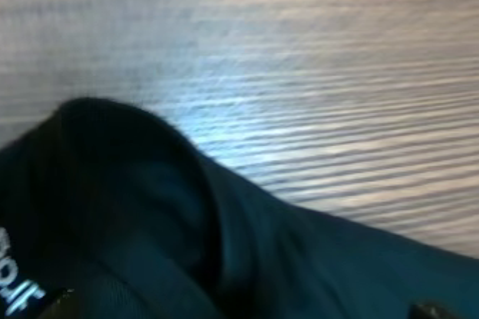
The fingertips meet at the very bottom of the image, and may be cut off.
Is the black fabric seen at x=312, y=279 right of the gripper or left of it?
Right
How far ahead of the fingertips, along the gripper's axis, is the black fabric seen at x=312, y=279?
Around 6.9 centimetres
